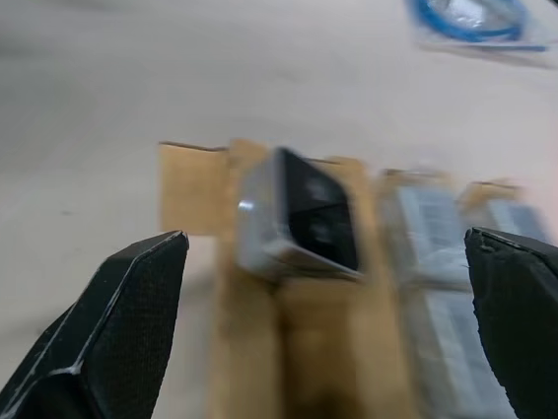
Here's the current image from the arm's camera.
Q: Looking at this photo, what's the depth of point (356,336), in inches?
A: around 5.1in
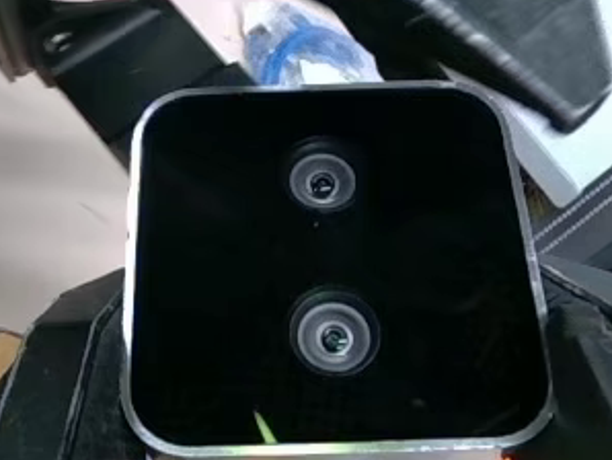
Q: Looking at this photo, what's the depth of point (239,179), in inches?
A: around 3.6in
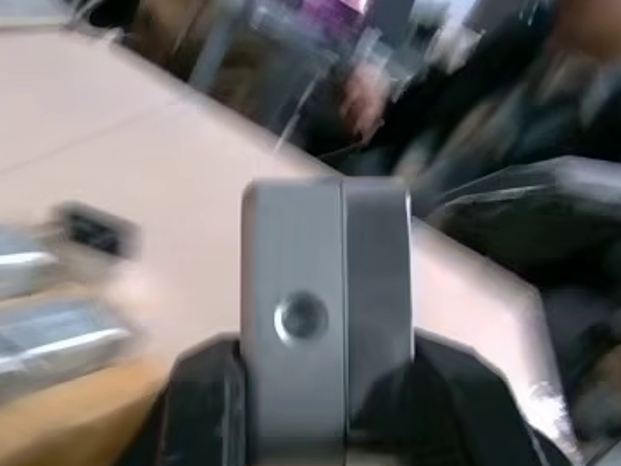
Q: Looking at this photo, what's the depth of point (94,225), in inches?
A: around 13.9in
